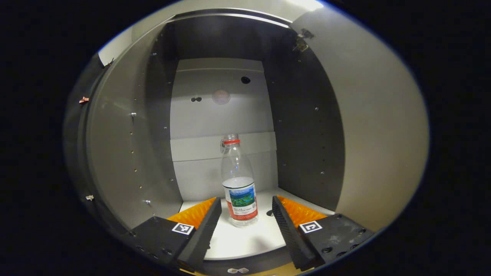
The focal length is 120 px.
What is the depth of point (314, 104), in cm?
24.1
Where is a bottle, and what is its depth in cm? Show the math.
Position in the image: (238, 176)
Edge pixels: (222, 182), (253, 178)
Apparent span = sqrt((253 - 222)^2 + (182 - 178)^2) = 31 px
Physical span ≈ 6.0 cm
Distance from the camera = focal length * physical span / apparent span = 120 * 6.0 / 31 = 23.2 cm
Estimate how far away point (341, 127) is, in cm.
17.8
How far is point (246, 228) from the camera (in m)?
0.20
